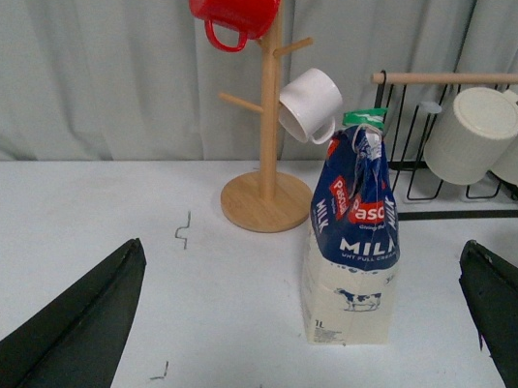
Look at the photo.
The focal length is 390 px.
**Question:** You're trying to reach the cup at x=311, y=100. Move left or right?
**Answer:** right

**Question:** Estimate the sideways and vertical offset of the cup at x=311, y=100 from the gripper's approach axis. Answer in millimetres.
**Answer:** right 50, down 93

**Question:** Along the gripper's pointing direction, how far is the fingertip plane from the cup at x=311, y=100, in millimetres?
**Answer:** 346

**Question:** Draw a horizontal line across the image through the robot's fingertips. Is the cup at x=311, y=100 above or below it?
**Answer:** above

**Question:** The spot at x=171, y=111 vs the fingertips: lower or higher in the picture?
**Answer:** higher

